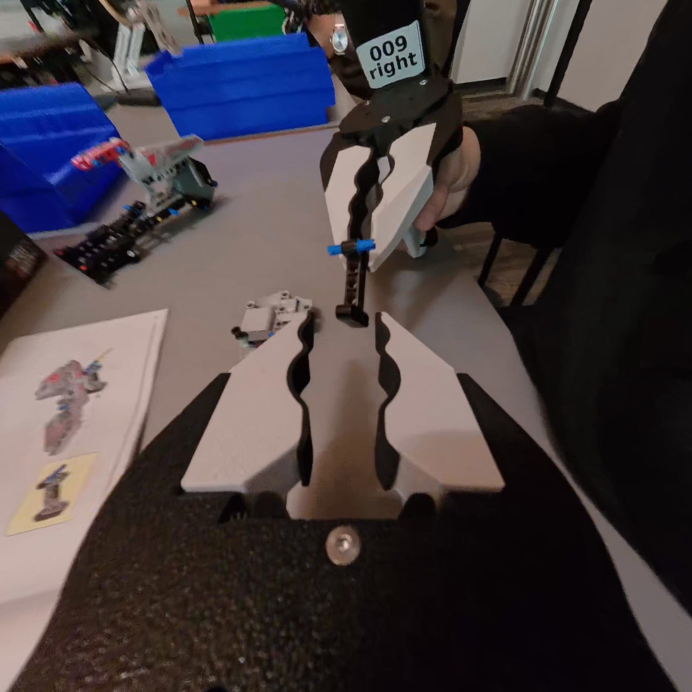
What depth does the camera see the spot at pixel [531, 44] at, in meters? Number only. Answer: 2.734
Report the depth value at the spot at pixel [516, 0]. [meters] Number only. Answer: 2.639
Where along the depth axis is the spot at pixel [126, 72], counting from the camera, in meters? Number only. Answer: 0.864
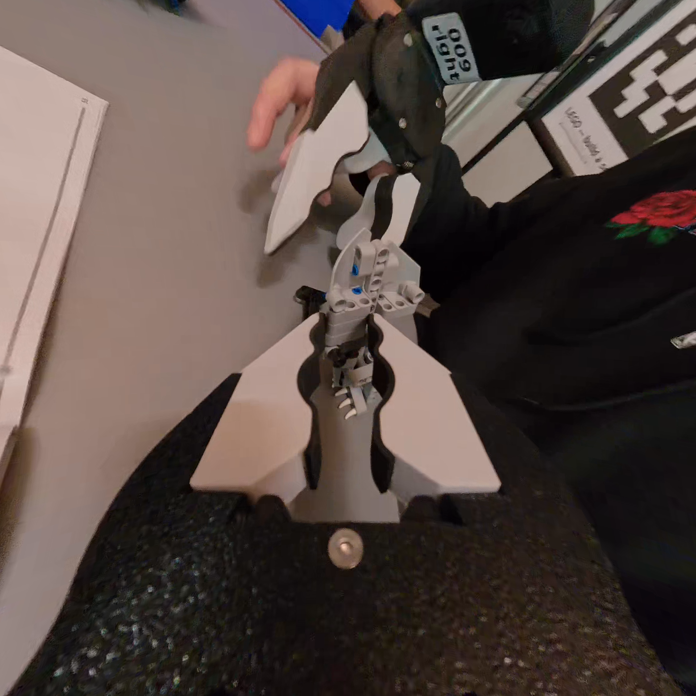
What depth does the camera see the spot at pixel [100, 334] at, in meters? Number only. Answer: 0.129
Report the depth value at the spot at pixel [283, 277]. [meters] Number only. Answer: 0.216
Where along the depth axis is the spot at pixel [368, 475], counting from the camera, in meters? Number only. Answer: 0.193
